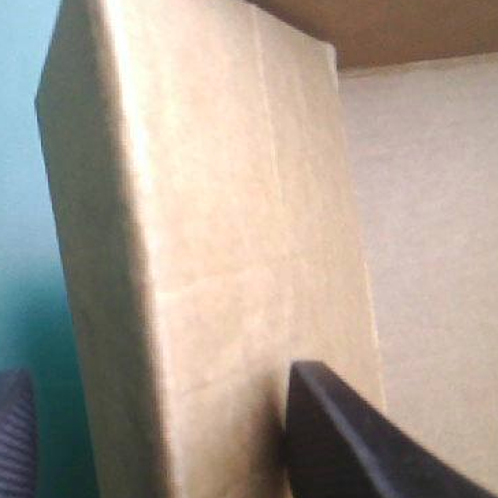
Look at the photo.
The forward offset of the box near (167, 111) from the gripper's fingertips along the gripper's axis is 0.8 centimeters.
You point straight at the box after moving 0.1 centimeters to the right and 5.2 centimeters up.
